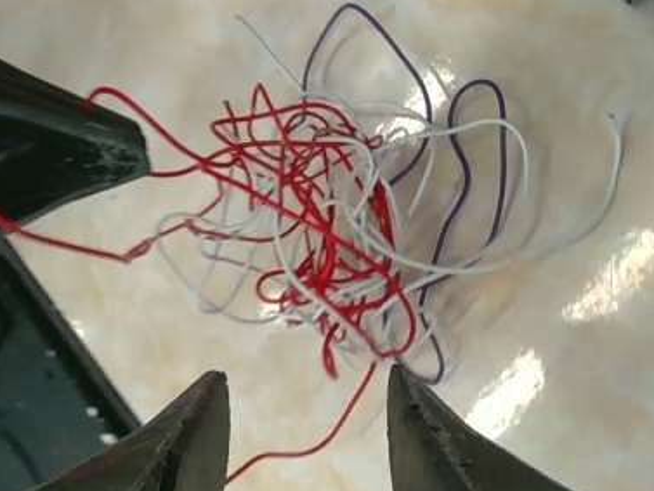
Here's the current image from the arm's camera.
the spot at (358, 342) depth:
27.8cm
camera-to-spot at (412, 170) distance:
27.0cm
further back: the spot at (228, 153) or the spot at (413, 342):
the spot at (228, 153)
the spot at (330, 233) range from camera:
27.7cm
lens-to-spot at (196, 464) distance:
10.0cm
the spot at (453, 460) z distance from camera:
9.3cm
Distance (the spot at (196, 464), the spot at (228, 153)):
23.1cm
